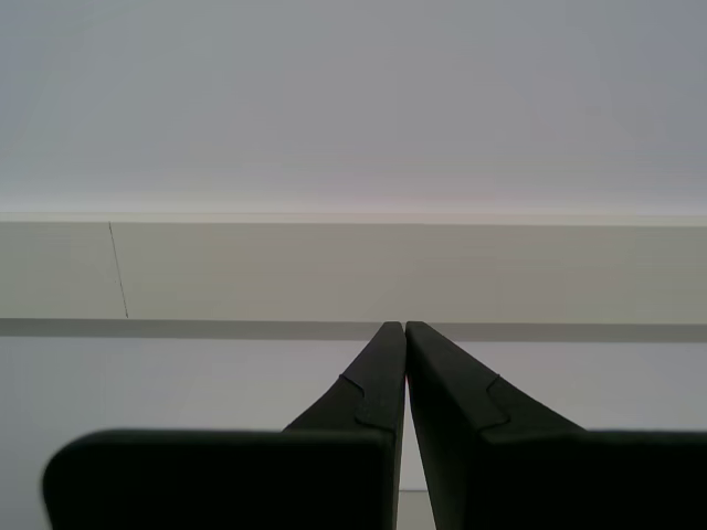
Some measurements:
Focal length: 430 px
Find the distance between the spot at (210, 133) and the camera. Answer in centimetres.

~47.2 centimetres

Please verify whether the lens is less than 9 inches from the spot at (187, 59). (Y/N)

N

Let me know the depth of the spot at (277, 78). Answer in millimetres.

~452 millimetres

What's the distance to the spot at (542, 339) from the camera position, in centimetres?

~53.8 centimetres

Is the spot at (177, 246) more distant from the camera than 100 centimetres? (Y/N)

N

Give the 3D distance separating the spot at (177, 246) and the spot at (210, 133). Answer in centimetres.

~13.3 centimetres

